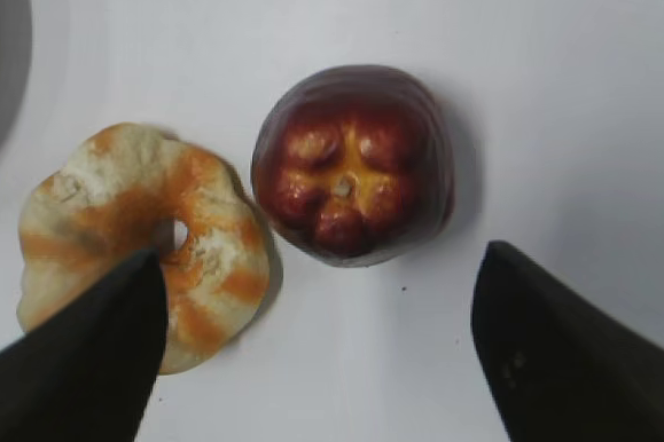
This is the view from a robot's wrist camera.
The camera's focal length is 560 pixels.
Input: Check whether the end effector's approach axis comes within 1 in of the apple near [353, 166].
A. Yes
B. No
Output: A.
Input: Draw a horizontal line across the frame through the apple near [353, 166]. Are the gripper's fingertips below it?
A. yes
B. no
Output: A.
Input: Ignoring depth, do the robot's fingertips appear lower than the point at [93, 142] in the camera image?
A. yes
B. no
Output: A.
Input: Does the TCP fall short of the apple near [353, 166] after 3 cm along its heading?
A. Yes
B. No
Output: A.
